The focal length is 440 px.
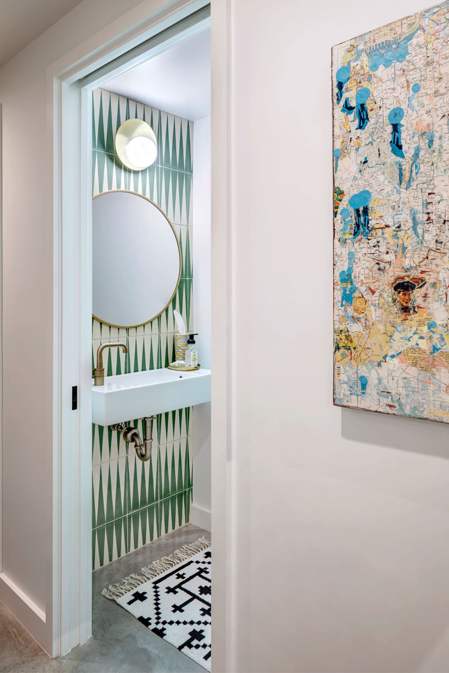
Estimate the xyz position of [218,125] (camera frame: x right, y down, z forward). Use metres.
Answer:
(-0.01, -0.52, 1.09)

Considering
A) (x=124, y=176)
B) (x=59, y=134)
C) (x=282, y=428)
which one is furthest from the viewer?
(x=124, y=176)

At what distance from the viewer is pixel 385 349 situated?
828 mm

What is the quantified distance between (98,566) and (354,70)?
2495mm

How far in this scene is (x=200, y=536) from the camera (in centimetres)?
269

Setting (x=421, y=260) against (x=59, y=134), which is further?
(x=59, y=134)

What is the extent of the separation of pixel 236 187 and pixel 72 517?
1470 mm

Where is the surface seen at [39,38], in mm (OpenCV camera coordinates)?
(-750, -1205, 1776)

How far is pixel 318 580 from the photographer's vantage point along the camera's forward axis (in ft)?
3.14

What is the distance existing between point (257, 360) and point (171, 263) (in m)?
1.77

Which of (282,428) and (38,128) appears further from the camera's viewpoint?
(38,128)

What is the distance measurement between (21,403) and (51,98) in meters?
1.28

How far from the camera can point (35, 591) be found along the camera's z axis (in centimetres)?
188

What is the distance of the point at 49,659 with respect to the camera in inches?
68.9

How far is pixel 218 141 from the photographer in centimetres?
109

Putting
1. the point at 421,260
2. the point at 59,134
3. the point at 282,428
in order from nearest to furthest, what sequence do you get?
the point at 421,260 → the point at 282,428 → the point at 59,134

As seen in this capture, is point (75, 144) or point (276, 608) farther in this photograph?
point (75, 144)

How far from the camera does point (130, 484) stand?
2529mm

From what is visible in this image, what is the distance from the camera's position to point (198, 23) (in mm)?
1271

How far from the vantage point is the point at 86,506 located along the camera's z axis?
184 centimetres

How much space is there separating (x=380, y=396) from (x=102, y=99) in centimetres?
224

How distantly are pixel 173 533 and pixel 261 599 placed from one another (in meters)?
1.82

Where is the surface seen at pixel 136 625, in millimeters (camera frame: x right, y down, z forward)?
(-393, 1283, 1951)
